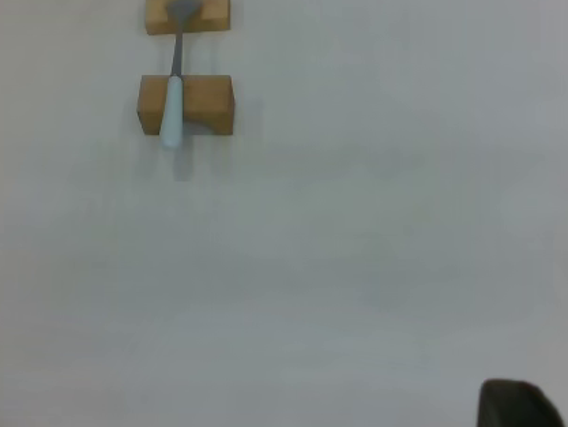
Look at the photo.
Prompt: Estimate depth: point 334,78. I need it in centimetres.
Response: 57.8 centimetres

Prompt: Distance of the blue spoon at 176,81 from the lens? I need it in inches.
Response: 21.1 inches

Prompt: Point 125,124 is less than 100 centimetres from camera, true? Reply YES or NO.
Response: YES

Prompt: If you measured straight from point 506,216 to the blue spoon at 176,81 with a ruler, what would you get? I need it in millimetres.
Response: 226 millimetres

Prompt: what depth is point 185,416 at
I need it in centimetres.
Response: 46.8 centimetres

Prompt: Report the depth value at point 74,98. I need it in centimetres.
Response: 57.5 centimetres

